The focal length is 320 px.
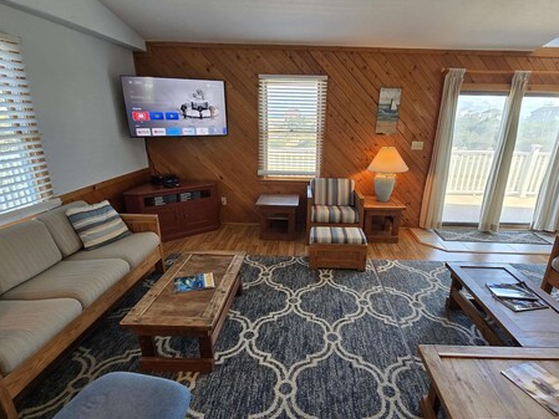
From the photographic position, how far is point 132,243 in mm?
2976

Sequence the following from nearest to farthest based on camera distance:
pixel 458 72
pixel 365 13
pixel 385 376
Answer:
pixel 385 376 < pixel 365 13 < pixel 458 72

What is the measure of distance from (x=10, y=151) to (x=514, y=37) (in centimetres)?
511

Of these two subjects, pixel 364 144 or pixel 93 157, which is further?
pixel 364 144

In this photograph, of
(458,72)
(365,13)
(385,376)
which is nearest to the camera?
(385,376)

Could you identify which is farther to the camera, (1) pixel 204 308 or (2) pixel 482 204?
(2) pixel 482 204

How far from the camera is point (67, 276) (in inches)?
94.3

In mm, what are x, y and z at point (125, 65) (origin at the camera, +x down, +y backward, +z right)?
(-1720, -4254, -1851)

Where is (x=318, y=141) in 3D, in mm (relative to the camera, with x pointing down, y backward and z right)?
(-927, -4566, 567)

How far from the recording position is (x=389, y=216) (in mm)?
4117

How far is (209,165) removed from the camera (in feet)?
15.4

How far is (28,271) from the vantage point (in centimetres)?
242

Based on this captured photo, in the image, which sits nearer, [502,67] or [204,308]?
[204,308]

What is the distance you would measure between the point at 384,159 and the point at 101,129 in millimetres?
3302

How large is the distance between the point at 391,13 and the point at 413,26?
429mm

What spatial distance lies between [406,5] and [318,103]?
1.57m

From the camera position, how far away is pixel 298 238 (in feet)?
14.1

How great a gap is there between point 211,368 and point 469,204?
15.6ft

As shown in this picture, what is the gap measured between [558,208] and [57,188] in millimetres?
6057

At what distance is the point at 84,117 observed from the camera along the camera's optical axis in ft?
11.4

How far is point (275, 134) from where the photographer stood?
15.1 ft

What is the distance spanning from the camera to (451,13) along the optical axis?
320cm

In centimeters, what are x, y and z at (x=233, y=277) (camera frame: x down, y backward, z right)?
(52, -236, -33)
